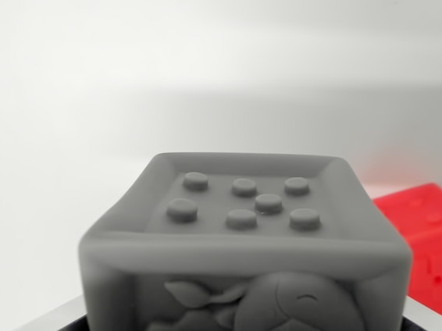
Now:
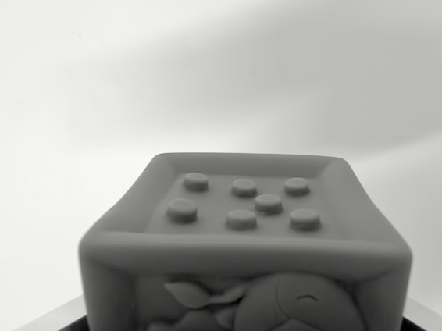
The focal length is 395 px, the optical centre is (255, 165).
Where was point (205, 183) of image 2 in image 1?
moved
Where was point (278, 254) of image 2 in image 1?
moved
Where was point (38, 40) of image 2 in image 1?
out of view
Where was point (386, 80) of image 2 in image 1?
[221, 36]
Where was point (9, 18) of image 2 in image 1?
out of view
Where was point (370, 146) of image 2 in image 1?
[191, 94]
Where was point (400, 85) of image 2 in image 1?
[231, 46]
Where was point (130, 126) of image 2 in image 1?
out of view
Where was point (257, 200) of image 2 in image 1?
moved
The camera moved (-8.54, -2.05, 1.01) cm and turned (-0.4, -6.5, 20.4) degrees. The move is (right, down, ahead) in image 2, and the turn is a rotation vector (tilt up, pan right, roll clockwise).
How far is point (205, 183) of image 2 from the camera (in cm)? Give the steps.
Match in image 1: it moved, so can't triangulate
Depth ≈ 9.3 cm
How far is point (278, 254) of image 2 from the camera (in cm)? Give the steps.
Match in image 1: it moved, so can't triangulate
Depth ≈ 6.9 cm
